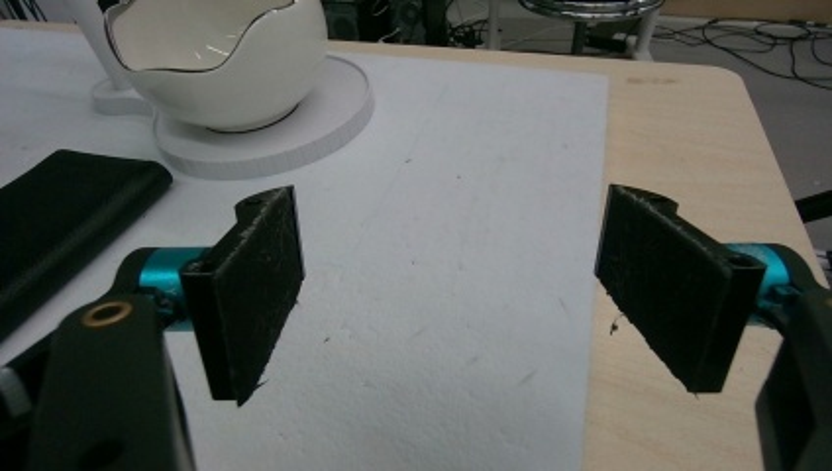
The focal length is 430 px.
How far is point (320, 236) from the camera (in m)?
0.24
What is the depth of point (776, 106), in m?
1.43
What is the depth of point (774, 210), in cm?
25.5
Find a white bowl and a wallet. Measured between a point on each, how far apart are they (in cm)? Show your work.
White bowl: pixel (232, 57), depth ~ 24.0 cm
Wallet: pixel (73, 201), depth ~ 24.9 cm
Offset across the image ~ 12.6 cm
Depth offset = 24.9 - 24.0 = 0.9 cm
Total distance = sqrt(offset across the image**2 + depth offset**2) = sqrt(12.6**2 + 0.9**2) = 12.6 cm
